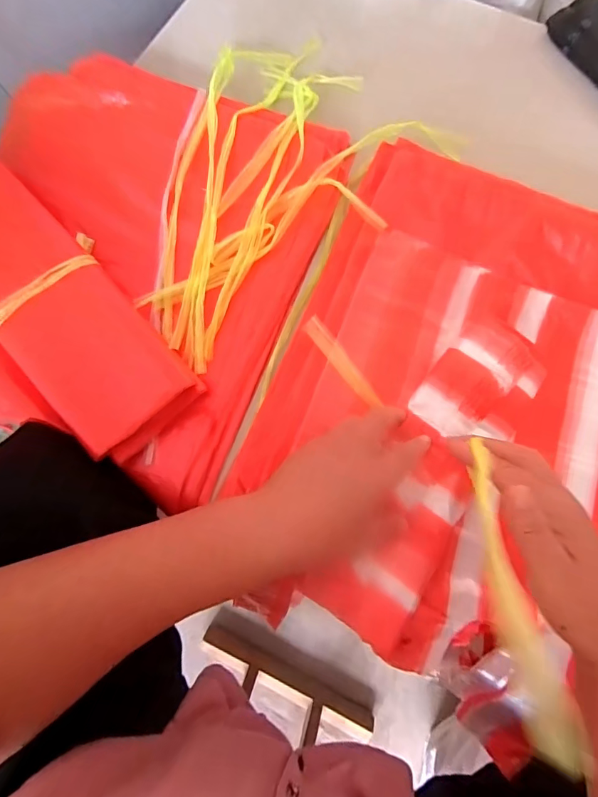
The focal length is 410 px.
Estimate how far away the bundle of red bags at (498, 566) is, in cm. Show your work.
Edge pixels: (317, 318), (540, 673)
Real size ~ 37.7 cm
Size in pixels = sqrt((540 - 317)**2 + (673 - 318)**2) = 419 px
Depth = focal length * real size / size in pixels = 410 * 37.7 / 419 = 36.9 cm
